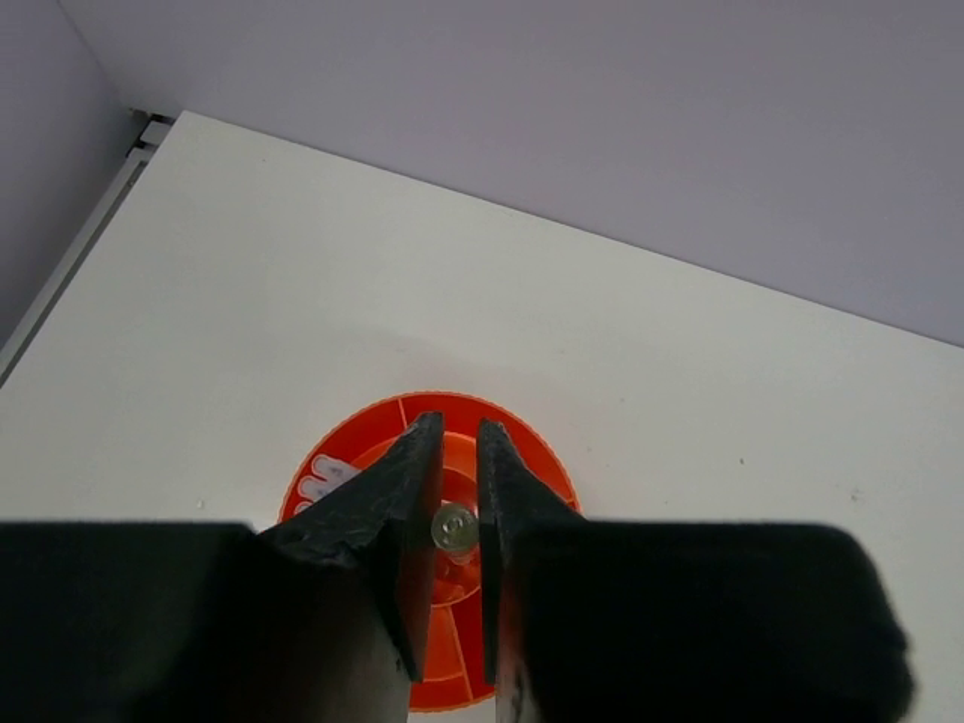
In which direction and by how much should the end effector translate sideways to align with the round orange organizer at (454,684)? Report lengths in centimeters. Answer in a sentence.
Answer:
With respect to the gripper tips, the lateral displacement of the round orange organizer is 0.7 cm to the left.
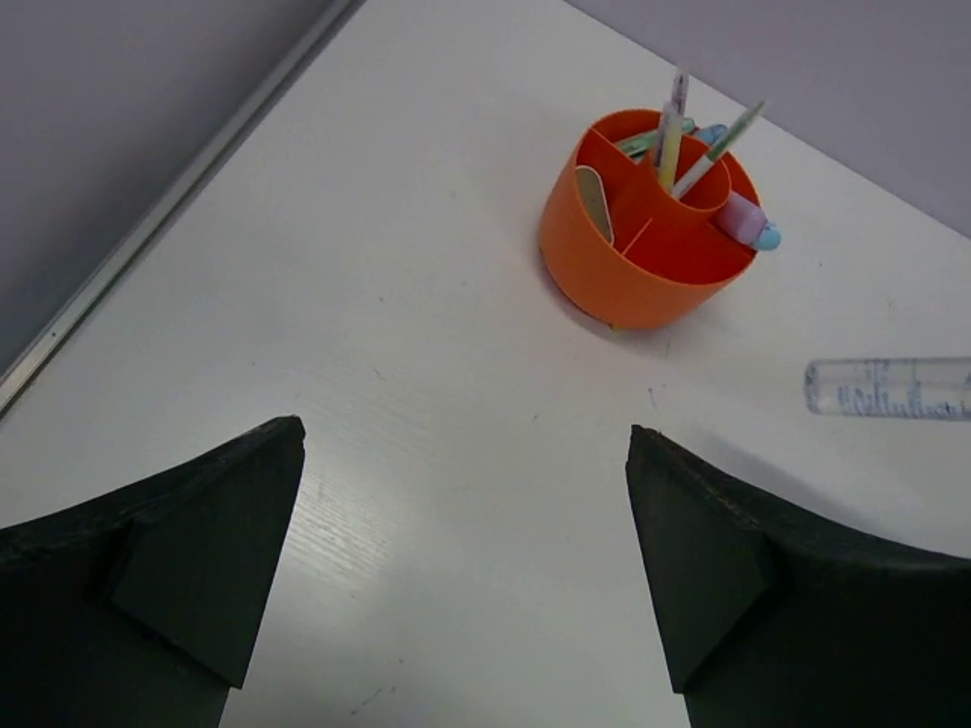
In which direction and by how much should the end effector translate sideways to align with the orange organizer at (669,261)? Report lengths in centimeters. Answer in a sentence.
Answer:
With respect to the gripper tips, the lateral displacement of the orange organizer is 14.2 cm to the right.
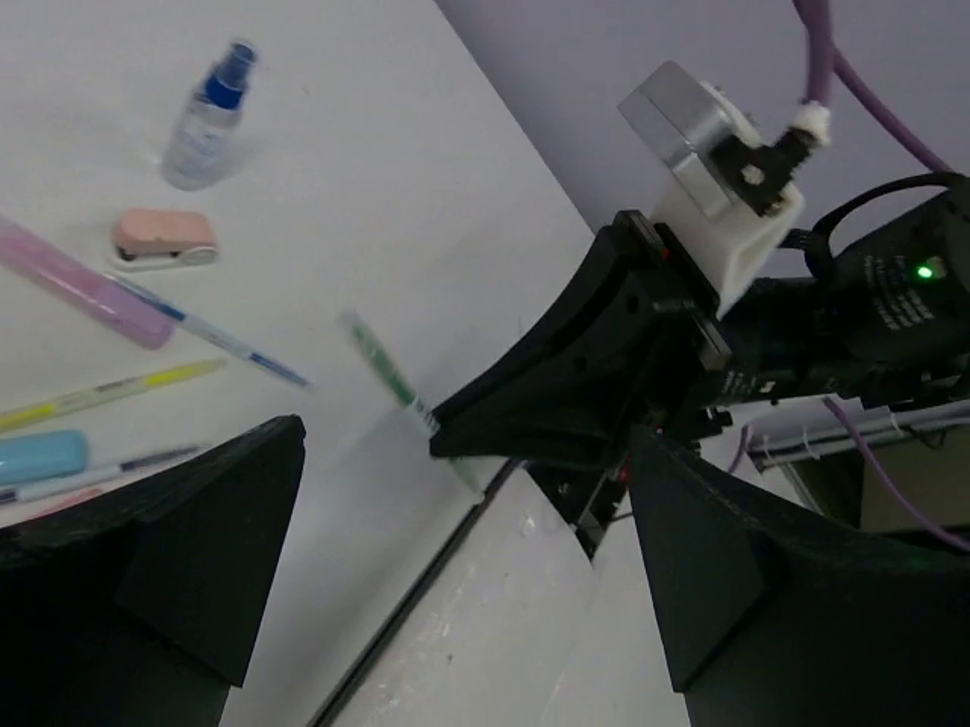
In which direction and by how much should the end effector translate sideways to align with the blue-capped bottle? Report lengths in centimeters. Answer in a sentence.
Answer:
With respect to the gripper tips, the lateral displacement of the blue-capped bottle is 18.9 cm to the left.
